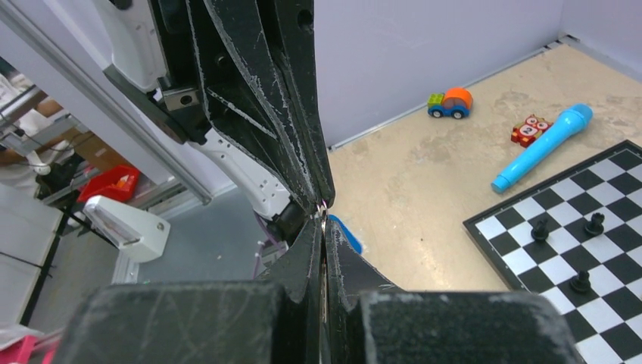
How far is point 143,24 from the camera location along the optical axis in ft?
0.875

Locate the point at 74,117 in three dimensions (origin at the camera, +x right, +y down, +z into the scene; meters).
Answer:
(-0.726, -0.199, 0.933)

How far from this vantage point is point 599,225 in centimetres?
48.4

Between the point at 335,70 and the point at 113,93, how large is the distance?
0.486 m

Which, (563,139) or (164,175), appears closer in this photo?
(563,139)

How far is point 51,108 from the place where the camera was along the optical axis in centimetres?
98.0

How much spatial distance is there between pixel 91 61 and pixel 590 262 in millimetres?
949

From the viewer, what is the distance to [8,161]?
4.373 feet

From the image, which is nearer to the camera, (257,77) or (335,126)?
(257,77)

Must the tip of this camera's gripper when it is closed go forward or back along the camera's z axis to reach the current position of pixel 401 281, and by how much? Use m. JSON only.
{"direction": "forward", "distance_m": 0.437}

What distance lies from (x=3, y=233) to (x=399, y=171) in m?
2.939

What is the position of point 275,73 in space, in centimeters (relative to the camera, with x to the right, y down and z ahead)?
(-2.1, -4.6, 13.5)

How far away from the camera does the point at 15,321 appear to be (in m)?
2.134

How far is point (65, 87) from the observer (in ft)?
2.672

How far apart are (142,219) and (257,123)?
0.815m

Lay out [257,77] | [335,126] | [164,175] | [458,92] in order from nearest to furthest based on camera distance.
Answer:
1. [257,77]
2. [458,92]
3. [335,126]
4. [164,175]

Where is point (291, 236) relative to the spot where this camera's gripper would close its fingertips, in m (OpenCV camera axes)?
(-0.065, 0.068, 0.475)

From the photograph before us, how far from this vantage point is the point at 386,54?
0.782 metres

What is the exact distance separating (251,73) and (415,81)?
79.7cm

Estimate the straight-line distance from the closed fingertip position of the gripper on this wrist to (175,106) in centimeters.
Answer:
10.7

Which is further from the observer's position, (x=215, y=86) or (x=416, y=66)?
(x=416, y=66)

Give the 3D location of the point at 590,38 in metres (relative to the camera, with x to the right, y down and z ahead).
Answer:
(0.611, -0.343, 0.753)

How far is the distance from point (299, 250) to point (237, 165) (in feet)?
1.413

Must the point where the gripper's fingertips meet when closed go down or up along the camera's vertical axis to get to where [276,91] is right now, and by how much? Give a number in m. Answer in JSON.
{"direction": "up", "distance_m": 0.065}

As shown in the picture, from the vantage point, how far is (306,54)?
0.140 meters

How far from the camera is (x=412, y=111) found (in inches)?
33.55

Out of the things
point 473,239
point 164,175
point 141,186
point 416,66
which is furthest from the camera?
point 141,186
